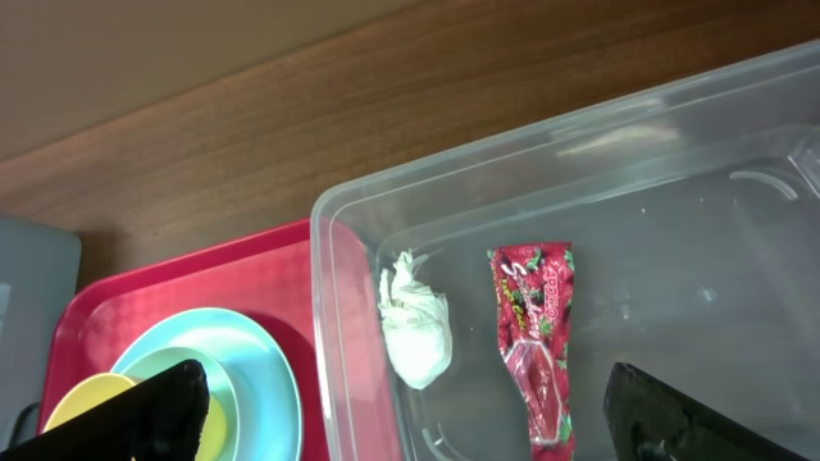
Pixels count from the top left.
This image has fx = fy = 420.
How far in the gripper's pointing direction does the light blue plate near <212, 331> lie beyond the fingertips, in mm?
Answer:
198 millimeters
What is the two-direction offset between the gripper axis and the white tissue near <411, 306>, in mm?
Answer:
right: 3 millimeters / down: 89 millimeters
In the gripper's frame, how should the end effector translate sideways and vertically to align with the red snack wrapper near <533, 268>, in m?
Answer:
right: 0.085 meters / down: 0.069 meters
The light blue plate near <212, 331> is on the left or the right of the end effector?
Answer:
left
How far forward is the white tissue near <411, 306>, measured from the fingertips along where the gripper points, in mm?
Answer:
157 millimeters
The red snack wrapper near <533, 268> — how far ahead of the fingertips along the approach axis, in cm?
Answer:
17.3 centimeters
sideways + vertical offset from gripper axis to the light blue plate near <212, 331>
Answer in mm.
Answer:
left: 159 millimeters / down: 143 millimeters
